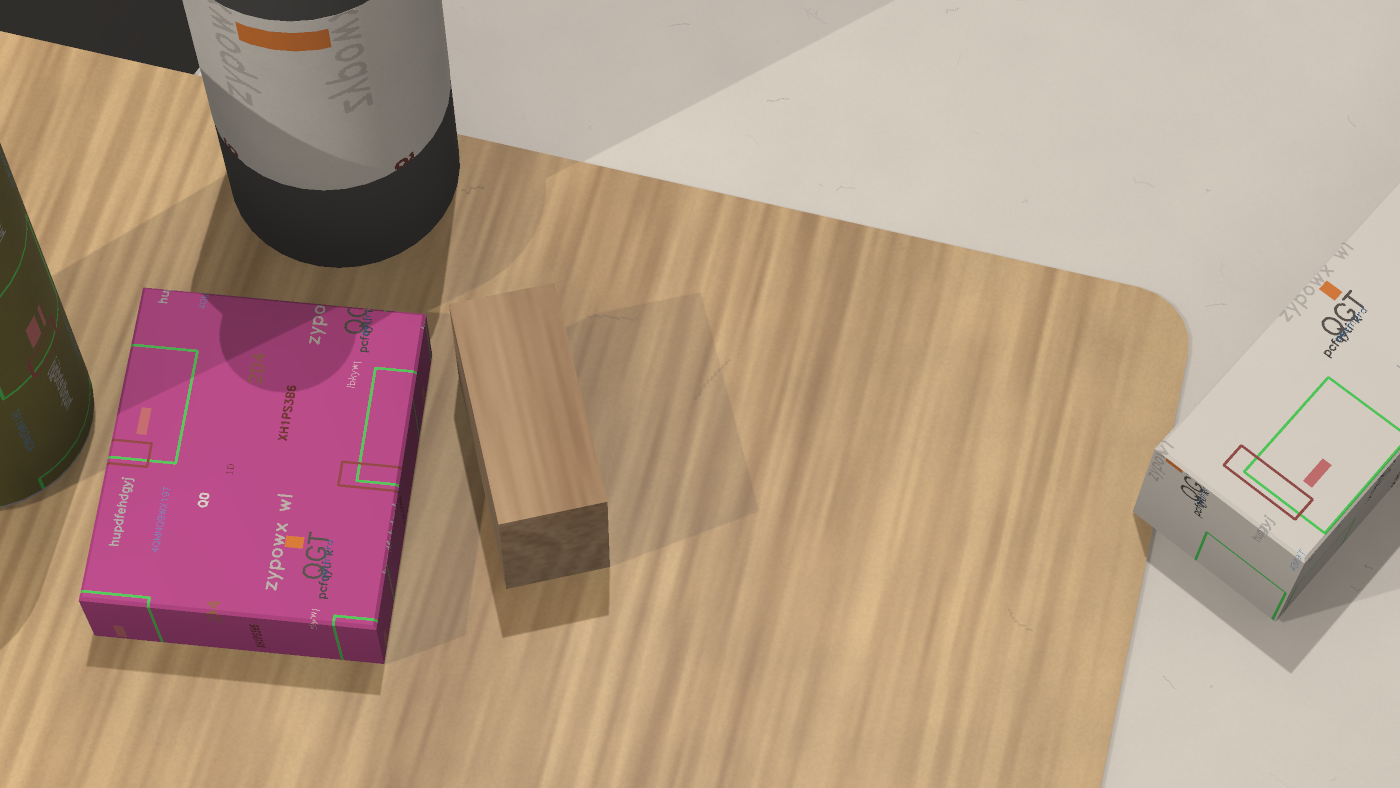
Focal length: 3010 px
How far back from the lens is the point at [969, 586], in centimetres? About 73.6 centimetres.
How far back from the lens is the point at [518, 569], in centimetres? About 72.5 centimetres.
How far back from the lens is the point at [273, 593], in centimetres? About 70.7 centimetres.
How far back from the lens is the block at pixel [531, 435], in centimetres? About 70.9 centimetres.
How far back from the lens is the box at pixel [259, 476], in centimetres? About 72.0 centimetres.
